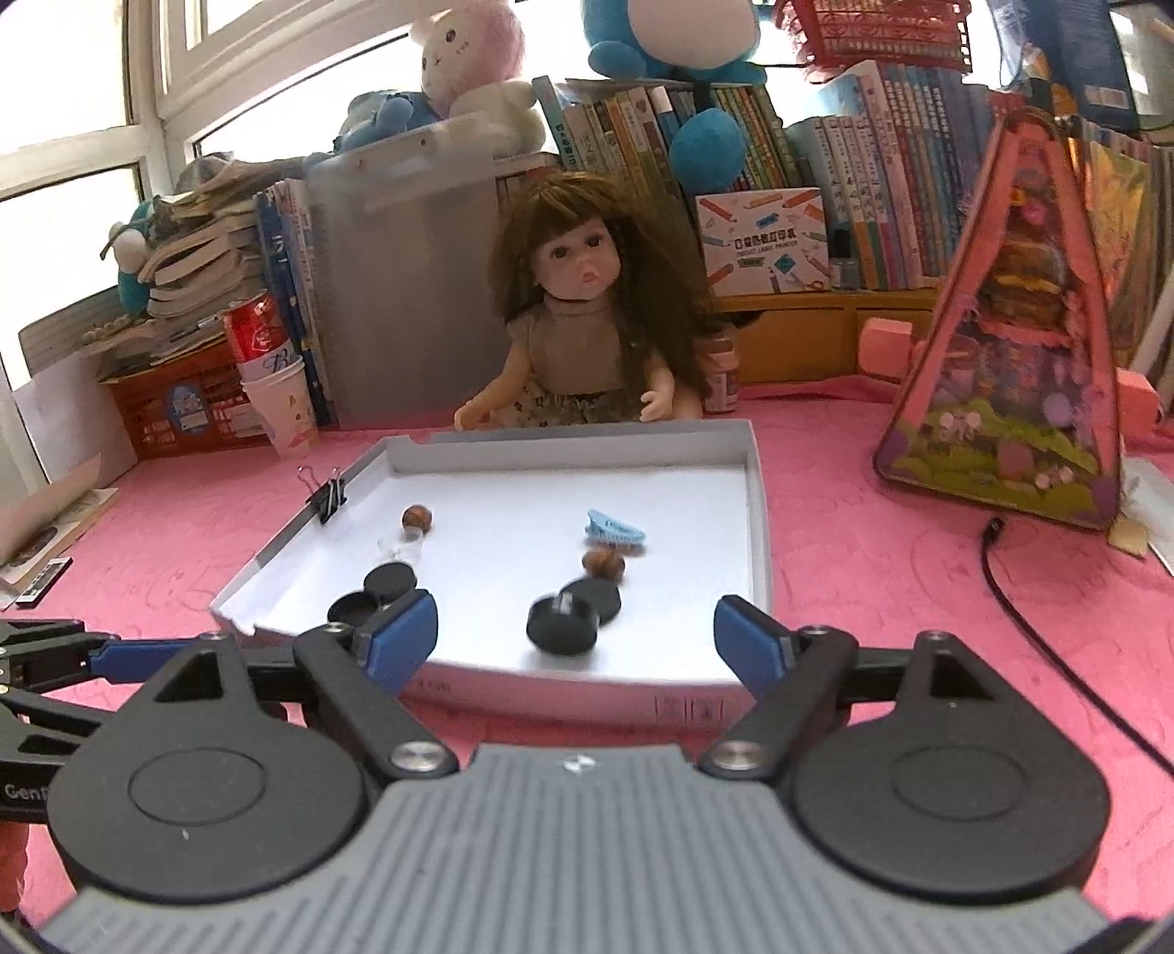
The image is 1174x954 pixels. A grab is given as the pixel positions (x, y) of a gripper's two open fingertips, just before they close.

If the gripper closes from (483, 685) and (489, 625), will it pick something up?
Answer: No

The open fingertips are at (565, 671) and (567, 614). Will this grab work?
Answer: Yes

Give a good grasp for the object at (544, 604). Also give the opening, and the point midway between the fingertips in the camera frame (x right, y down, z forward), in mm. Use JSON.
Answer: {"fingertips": [[496, 648], [638, 633]], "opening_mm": 69, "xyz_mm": [-7, 83, 253]}

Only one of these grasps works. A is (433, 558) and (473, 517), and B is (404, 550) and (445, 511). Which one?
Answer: B

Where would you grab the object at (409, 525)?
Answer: [[392, 539], [448, 519]]

